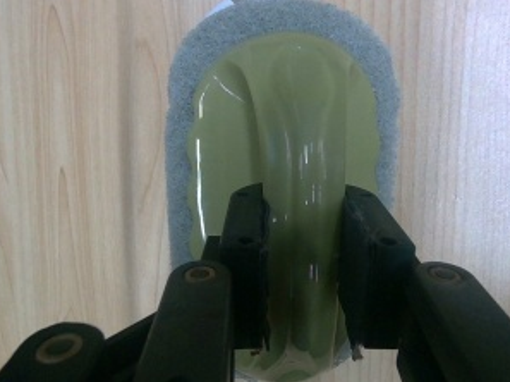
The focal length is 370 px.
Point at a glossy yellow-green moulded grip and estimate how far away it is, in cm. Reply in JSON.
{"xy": [285, 131], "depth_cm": 9.5}
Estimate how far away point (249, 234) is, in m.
0.081
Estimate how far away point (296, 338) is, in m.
0.098
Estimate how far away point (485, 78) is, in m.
0.166
